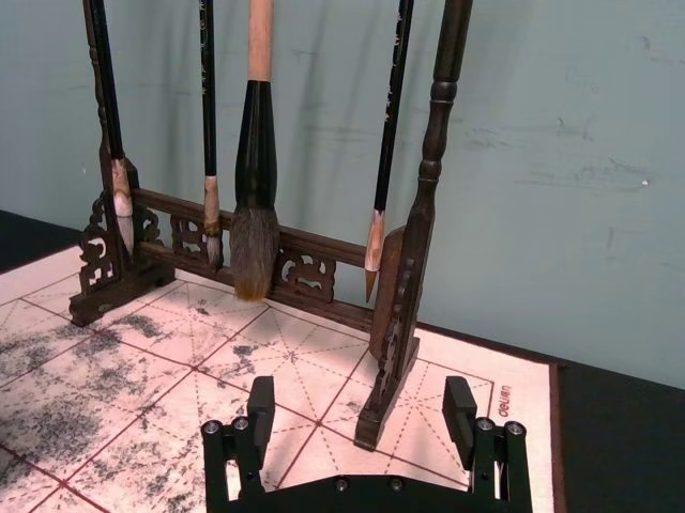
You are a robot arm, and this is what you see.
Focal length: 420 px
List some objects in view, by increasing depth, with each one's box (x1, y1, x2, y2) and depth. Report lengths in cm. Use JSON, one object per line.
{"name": "large calligraphy brush", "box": [365, 0, 414, 301], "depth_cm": 24.8}
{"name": "large calligraphy brush", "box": [230, 0, 279, 301], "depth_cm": 26.2}
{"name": "white calligraphy practice mat", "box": [0, 248, 562, 513], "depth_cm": 26.3}
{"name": "dark wooden brush stand", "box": [70, 0, 472, 451], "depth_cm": 29.4}
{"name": "large calligraphy brush", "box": [199, 0, 223, 269], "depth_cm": 29.7}
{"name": "large calligraphy brush", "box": [90, 0, 134, 256], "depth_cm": 31.9}

